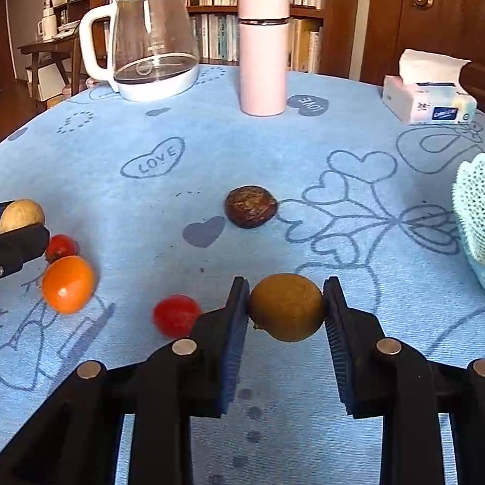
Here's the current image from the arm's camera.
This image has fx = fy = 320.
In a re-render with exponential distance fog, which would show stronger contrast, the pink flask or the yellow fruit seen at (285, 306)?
the yellow fruit
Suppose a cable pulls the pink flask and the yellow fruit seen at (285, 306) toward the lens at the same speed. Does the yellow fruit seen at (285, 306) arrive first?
yes
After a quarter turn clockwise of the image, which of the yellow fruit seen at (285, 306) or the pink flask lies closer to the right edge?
the pink flask
